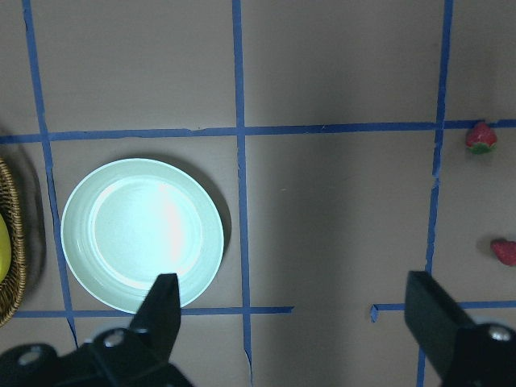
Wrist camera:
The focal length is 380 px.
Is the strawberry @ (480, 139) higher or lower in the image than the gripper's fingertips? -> higher
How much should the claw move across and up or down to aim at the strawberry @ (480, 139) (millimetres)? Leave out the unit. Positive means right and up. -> 227, 42
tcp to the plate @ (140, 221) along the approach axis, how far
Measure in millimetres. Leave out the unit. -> 301
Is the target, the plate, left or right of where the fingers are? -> left
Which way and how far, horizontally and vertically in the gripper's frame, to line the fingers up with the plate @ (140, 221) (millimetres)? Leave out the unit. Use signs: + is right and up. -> -173, -62
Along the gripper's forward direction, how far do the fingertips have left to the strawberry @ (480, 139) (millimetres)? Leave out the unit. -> 287
